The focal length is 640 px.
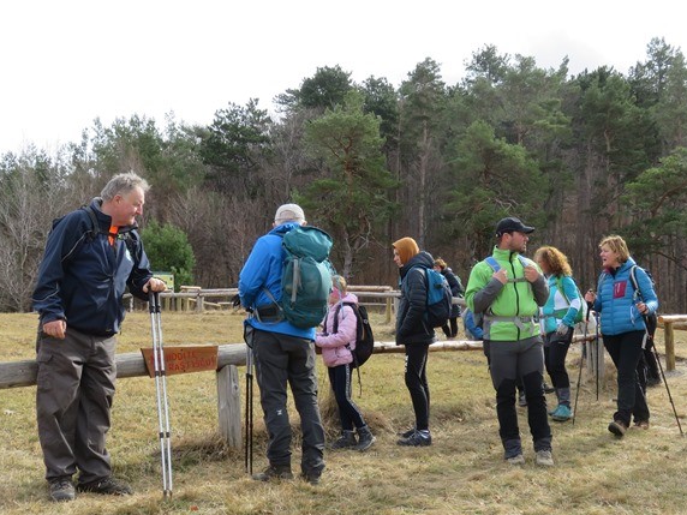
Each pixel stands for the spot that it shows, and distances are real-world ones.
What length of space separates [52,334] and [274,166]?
3952 cm

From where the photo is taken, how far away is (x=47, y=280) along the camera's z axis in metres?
4.01

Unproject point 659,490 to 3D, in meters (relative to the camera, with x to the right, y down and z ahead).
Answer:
(2.28, 1.68, 4.44)

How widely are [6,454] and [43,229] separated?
108 ft

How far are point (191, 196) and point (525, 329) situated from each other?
3667 cm

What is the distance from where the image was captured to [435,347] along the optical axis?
23.4ft

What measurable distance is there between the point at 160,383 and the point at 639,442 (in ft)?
14.4

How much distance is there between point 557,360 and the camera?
7.17 metres

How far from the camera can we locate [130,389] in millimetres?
7103

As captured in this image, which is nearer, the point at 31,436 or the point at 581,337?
the point at 31,436

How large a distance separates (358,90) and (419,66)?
409cm

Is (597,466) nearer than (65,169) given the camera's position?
Yes

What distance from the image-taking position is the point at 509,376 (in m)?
5.08

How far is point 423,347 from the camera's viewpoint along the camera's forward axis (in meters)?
5.87

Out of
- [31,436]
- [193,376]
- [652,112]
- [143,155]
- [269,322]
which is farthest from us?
[143,155]

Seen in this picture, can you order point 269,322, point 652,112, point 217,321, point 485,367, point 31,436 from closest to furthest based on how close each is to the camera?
1. point 269,322
2. point 31,436
3. point 485,367
4. point 217,321
5. point 652,112

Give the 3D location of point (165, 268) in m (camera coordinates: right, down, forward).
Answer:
(-8.23, 0.52, 30.09)

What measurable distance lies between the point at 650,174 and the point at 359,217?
14.6m

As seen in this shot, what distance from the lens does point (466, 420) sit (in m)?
6.89

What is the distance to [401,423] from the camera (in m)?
6.50

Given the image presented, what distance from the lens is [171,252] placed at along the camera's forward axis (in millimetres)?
30031

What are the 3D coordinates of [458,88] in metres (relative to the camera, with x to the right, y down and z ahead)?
(7.37, -10.83, 41.23)

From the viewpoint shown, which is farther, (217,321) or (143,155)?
(143,155)
